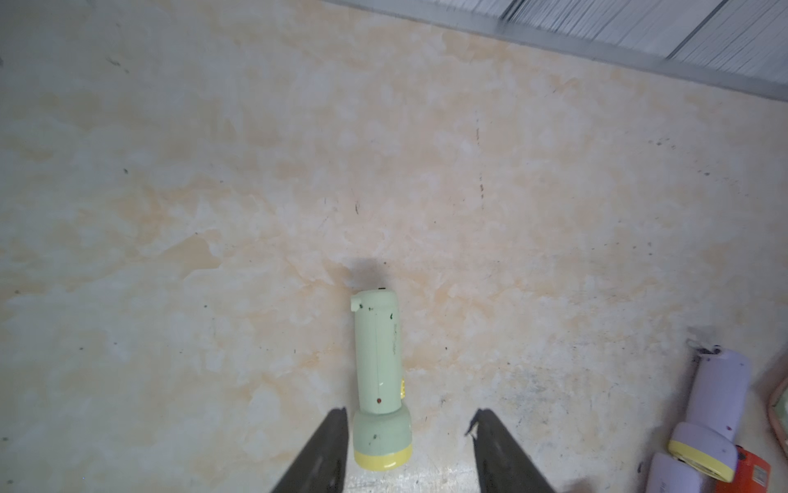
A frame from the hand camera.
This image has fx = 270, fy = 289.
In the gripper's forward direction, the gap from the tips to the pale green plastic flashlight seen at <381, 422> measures 66 millimeters.
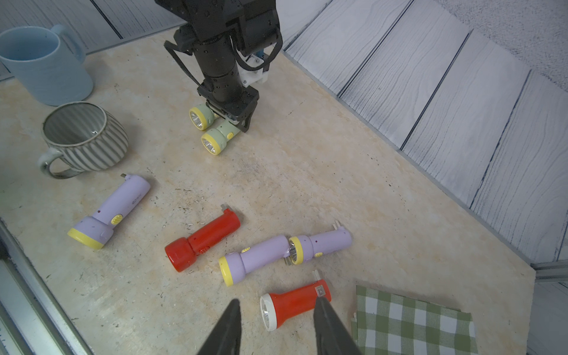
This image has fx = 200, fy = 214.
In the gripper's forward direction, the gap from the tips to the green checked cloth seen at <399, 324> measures 149 millimeters.
